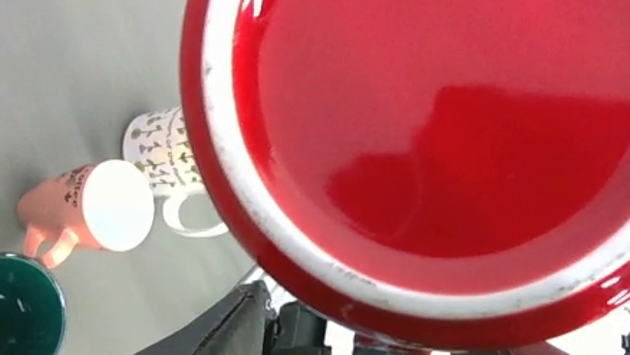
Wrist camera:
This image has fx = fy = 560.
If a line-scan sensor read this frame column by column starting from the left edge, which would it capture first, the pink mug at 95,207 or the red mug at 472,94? The pink mug.
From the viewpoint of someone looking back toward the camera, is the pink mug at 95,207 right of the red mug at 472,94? Yes.
